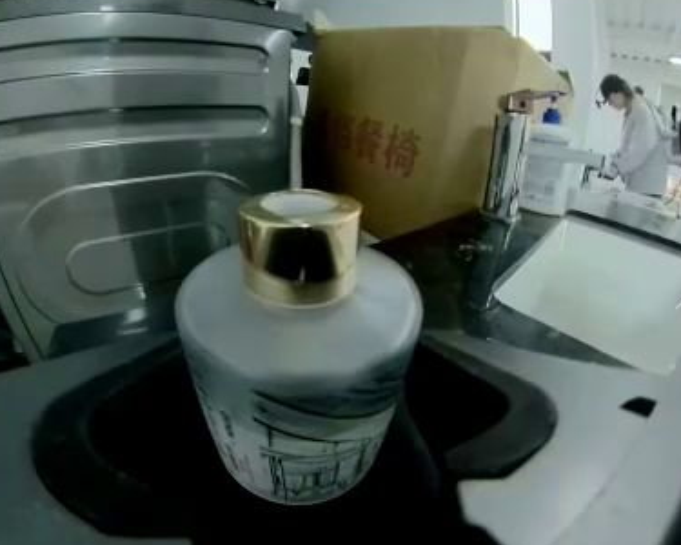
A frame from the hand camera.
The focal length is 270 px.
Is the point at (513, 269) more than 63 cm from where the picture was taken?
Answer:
No
